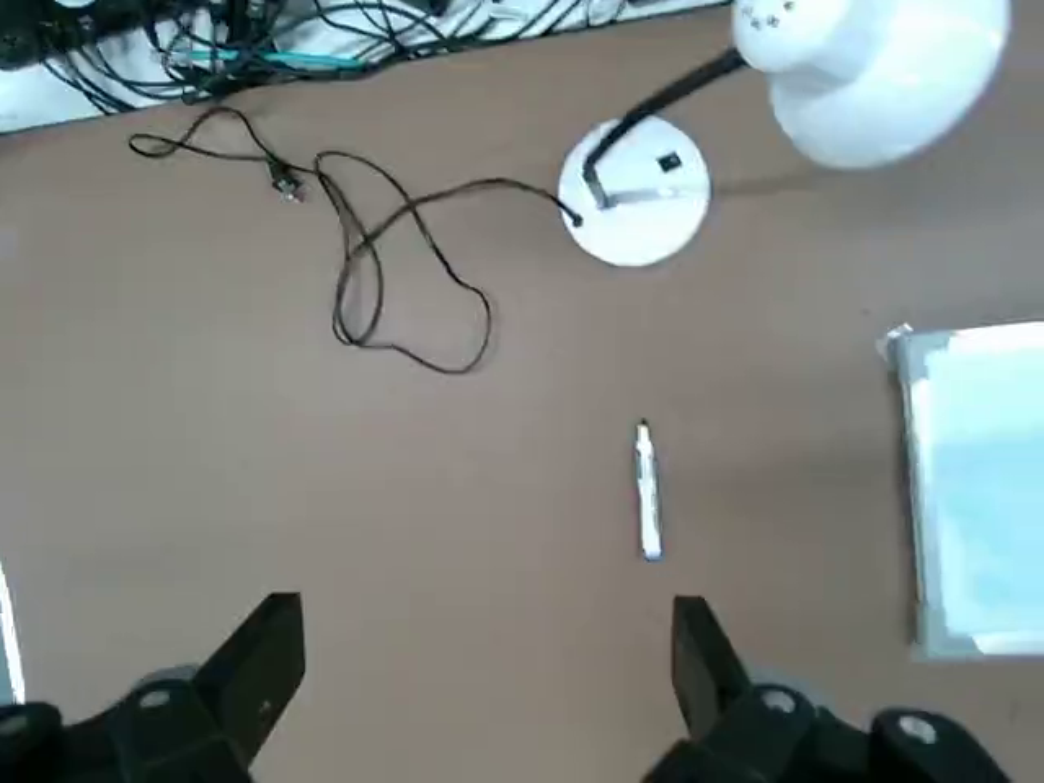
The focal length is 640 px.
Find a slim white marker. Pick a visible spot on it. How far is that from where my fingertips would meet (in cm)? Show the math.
Where the fingertips would meet: at (491, 605), depth ≈ 15.6 cm
Slim white marker: at (648, 491), depth ≈ 60.9 cm
Ahead = object depth - fingertip depth = 60.9 - 15.6 = 45.3 cm
Right of the fingertips ≈ 12.7 cm
Down from the fingertips ≈ 3.7 cm
Distance = √(ahead² + right² + down²) = √(45.3² + 12.7² + 3.7²) = 47.2 cm
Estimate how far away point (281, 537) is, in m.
0.665
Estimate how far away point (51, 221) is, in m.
0.688
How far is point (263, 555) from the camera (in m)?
0.668
